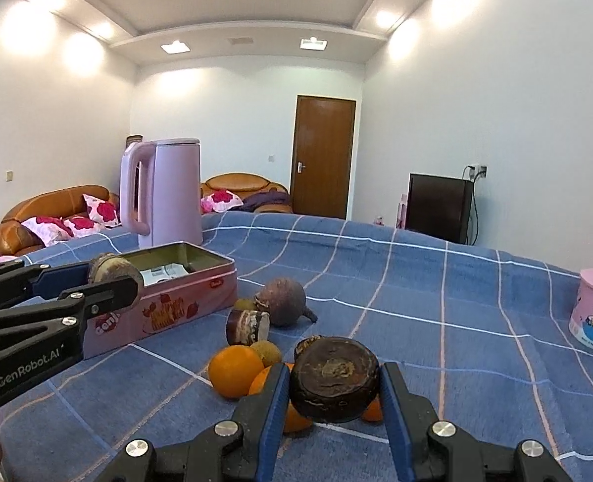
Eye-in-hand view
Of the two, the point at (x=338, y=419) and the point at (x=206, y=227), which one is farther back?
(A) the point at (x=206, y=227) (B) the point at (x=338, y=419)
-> A
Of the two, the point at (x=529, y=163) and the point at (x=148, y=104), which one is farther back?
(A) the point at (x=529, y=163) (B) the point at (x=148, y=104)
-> B
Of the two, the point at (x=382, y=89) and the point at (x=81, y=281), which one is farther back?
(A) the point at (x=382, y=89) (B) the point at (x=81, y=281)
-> A
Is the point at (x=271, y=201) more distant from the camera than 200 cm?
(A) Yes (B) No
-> A
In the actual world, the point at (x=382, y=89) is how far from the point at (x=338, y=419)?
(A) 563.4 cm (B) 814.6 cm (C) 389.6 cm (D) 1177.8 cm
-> C
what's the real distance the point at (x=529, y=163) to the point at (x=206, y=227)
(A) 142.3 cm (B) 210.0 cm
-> A
